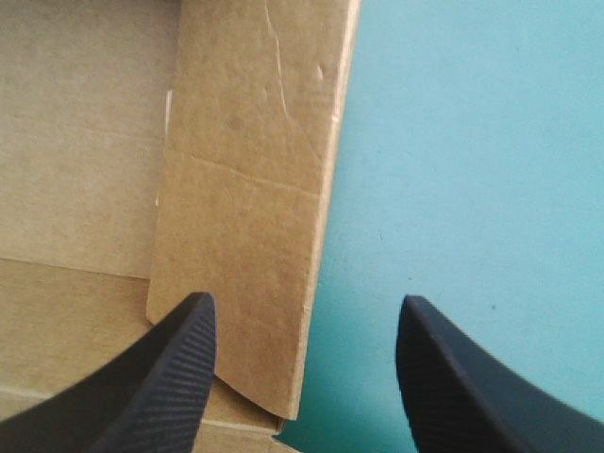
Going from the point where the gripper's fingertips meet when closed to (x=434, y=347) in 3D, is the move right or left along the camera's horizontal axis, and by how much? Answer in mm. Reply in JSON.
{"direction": "right", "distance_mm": 25}

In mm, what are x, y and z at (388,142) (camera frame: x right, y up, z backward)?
(56, 40, -300)

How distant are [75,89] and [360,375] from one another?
9.96 inches

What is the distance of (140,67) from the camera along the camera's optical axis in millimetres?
306

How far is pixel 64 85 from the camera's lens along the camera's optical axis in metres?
0.304

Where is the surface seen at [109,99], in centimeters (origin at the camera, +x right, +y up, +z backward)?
(-12.3, 6.8, -30.3)

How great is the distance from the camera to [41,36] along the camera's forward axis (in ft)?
1.014

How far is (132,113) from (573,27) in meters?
0.293

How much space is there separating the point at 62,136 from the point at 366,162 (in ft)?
0.638

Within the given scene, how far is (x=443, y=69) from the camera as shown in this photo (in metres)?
0.308

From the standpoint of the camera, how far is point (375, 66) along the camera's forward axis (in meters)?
0.311

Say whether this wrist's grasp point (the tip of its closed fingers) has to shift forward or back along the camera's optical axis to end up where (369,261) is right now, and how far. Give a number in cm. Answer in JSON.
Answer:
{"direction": "forward", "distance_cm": 16.4}

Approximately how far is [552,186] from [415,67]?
114mm

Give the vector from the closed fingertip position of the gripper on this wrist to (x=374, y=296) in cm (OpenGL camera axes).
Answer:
(4.3, -2.4, -15.9)

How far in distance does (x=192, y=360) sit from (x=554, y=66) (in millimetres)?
305

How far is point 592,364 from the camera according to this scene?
10.62 inches

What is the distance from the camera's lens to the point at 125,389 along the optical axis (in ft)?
0.247

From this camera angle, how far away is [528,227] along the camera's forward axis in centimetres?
28.7

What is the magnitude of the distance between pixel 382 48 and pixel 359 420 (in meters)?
0.233

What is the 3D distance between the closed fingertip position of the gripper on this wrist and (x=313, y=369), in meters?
0.165

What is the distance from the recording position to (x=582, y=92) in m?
0.302

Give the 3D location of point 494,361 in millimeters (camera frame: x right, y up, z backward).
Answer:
(36, -30, -88)
